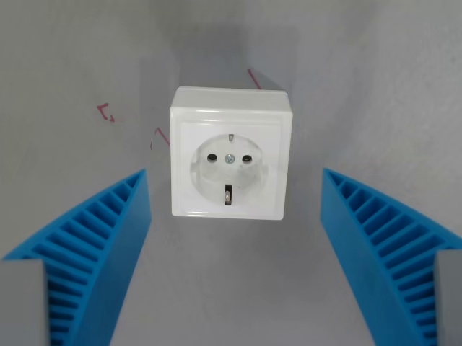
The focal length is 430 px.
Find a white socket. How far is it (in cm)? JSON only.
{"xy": [229, 133], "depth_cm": 21.2}
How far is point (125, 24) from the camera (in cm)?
23.8
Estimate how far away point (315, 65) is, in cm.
24.7
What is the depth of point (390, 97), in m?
0.255
